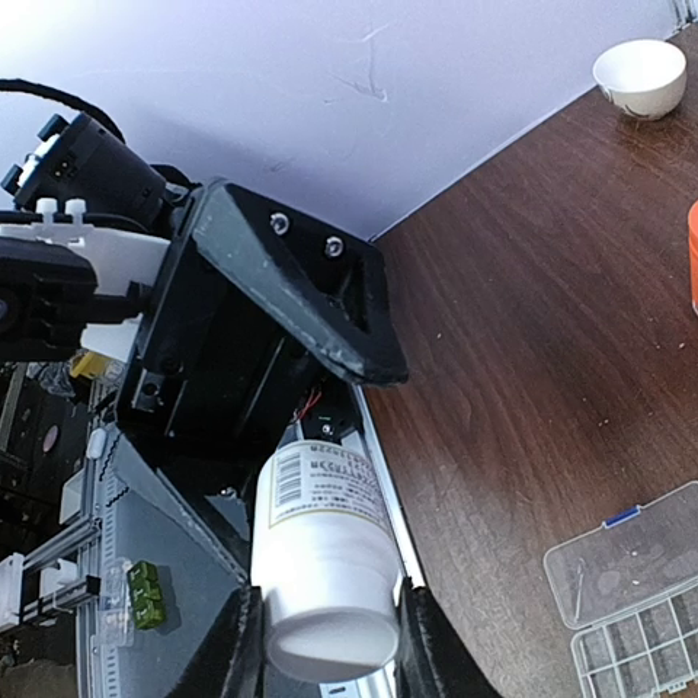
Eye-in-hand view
(1) Is the miss distance between the gripper's straight path and the white bottle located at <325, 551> greater than 1 in? Write 1 for yes and 0 for no.
Solution: 0
(2) hey, is the pill box located at <628, 580> to the right of the gripper right now? Write 1 for yes and 0 for no.
Solution: 1
(3) The white bottle is staying where it is; to get the pill box located at <628, 580> there, must it go farther from the camera or closer to it?
Solution: closer
